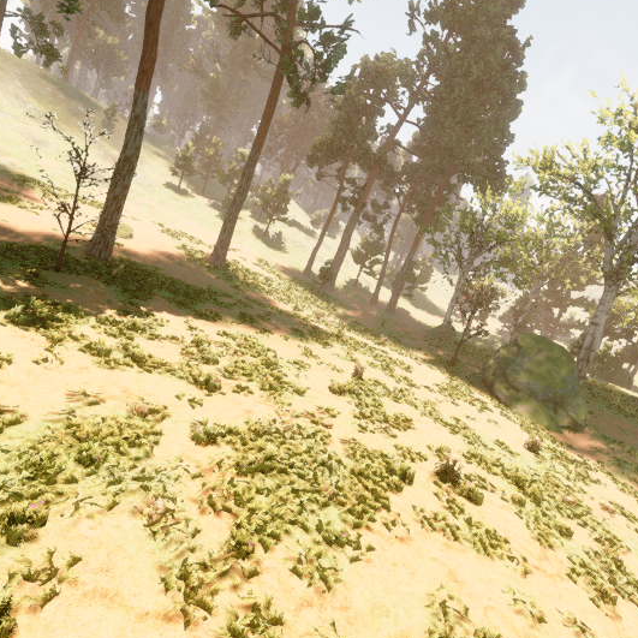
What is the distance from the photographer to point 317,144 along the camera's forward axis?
39.7m

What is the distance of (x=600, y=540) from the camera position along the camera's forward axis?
11.3m

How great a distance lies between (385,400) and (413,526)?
7301 millimetres

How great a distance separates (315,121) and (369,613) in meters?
70.6

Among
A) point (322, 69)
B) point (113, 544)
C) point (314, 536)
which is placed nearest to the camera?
point (113, 544)

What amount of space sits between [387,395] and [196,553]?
1142cm

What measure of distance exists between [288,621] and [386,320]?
3439 cm

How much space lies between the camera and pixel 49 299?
41.8ft

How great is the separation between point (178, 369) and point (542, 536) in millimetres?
10945

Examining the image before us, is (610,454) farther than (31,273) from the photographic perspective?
Yes

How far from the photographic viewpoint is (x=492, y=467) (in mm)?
13126

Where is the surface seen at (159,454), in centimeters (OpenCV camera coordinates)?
(-314, 267, 774)

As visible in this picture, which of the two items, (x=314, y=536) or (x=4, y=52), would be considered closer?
(x=314, y=536)

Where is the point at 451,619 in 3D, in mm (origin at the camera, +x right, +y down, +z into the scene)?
(2198, 4973, 6456)

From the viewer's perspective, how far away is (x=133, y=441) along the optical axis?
25.4 ft

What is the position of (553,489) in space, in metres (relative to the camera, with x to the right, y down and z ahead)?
(8.15, 5.92, 13.32)

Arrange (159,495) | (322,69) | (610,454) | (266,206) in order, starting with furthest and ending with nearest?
1. (266,206)
2. (322,69)
3. (610,454)
4. (159,495)

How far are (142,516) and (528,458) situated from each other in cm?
1480

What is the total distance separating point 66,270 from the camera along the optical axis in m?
16.2

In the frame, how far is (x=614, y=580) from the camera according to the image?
31.5ft

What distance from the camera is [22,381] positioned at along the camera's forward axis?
27.4 feet

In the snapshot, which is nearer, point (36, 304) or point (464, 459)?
point (36, 304)

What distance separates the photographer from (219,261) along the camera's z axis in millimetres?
29555
